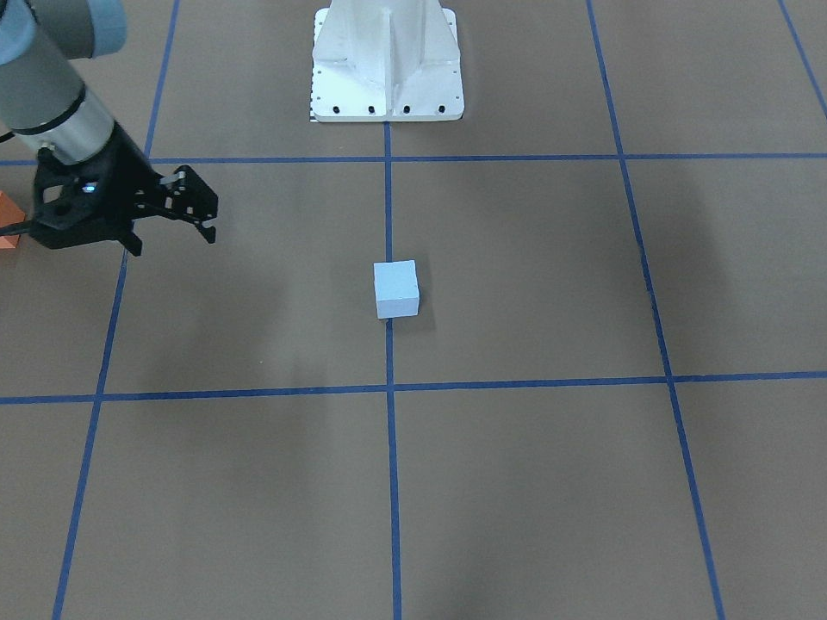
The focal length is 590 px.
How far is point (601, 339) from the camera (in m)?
0.88
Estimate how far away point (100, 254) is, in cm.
89.6
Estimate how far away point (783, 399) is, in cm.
85.3
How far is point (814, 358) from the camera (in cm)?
88.4
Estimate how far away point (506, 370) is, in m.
0.85
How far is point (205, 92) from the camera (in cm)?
103.4
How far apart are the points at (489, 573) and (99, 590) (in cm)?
47.3
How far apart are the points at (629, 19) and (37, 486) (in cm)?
126.0
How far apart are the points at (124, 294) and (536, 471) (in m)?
0.64
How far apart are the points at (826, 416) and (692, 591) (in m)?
0.33
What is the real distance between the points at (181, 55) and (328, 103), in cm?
29.8
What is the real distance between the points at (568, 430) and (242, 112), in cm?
74.8
